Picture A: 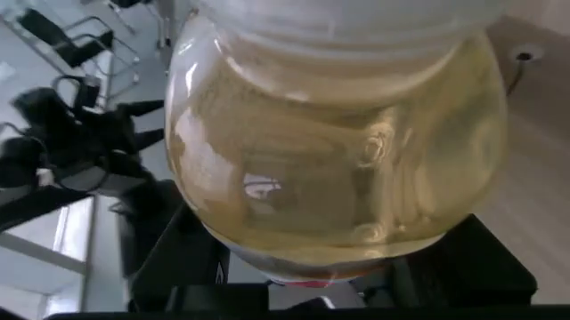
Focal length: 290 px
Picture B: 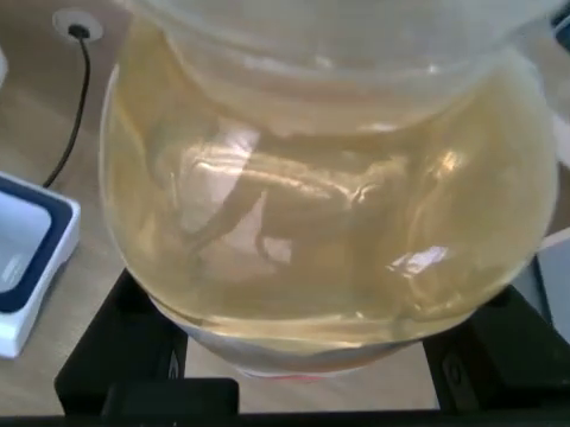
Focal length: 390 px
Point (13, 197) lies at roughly 275 millimetres from the camera.
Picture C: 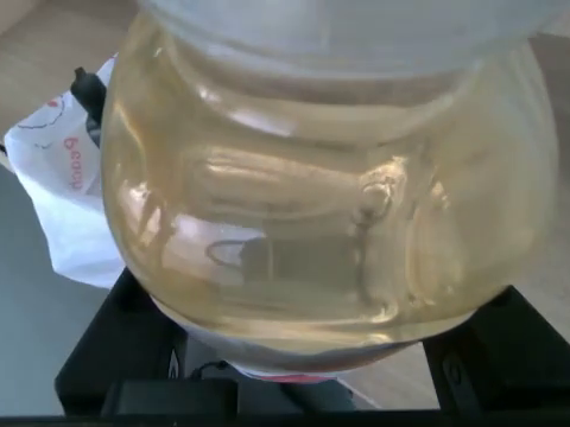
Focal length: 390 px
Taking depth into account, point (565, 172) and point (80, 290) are 1297 millimetres apart.
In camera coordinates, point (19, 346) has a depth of 1147 millimetres.
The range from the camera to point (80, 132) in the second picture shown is 417 millimetres.
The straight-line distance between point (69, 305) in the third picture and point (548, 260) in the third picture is 1289 millimetres.
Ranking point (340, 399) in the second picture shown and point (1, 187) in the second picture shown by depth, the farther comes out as point (340, 399) in the second picture shown.
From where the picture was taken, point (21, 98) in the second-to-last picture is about 400 millimetres away.
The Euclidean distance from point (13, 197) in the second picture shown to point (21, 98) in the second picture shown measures 190 millimetres.
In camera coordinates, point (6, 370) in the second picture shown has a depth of 281 millimetres.
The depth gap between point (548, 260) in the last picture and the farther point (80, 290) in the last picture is 854 millimetres.
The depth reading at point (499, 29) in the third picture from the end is 733 millimetres.
